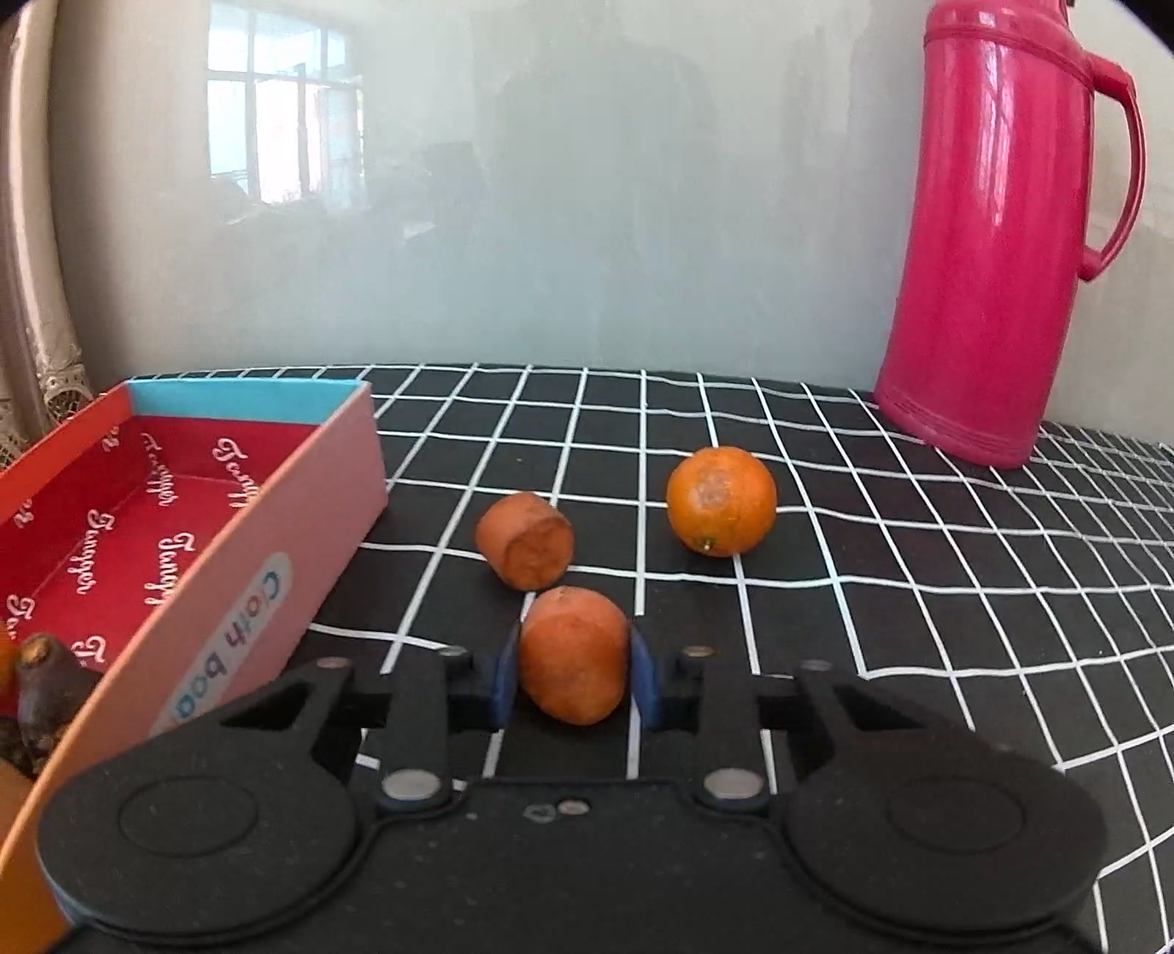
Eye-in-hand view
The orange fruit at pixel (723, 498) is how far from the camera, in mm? 185 mm
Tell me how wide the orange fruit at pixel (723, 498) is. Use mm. 41 mm
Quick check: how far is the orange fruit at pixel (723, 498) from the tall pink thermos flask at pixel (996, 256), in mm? 246 mm
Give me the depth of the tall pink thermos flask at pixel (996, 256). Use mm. 225 mm
